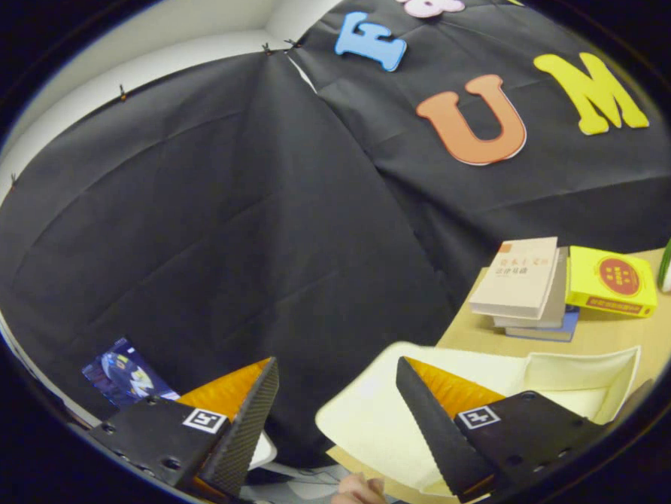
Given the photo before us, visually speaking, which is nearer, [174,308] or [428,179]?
[174,308]

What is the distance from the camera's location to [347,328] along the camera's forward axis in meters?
0.848

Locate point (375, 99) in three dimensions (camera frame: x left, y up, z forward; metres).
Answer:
(-0.153, 0.696, 0.767)

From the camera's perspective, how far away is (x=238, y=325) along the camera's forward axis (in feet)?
2.377

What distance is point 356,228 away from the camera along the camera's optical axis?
880 mm

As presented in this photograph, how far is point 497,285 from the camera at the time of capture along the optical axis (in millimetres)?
455

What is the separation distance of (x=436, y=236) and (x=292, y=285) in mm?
593

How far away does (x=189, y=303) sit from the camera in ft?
2.173

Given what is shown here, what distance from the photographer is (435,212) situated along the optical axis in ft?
2.852

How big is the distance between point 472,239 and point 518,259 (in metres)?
0.334

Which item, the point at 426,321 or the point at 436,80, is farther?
the point at 426,321

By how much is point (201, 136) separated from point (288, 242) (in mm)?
568

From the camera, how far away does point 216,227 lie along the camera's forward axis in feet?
2.348

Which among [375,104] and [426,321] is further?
[426,321]

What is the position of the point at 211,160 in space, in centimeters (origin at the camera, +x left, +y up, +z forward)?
(43.6, 36.2, 70.7)

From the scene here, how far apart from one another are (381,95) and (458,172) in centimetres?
46.1

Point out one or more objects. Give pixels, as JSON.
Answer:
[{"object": "yellow box", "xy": [612, 282]}, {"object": "broad cream panel", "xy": [367, 421]}]

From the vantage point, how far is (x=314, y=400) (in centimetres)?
77.3
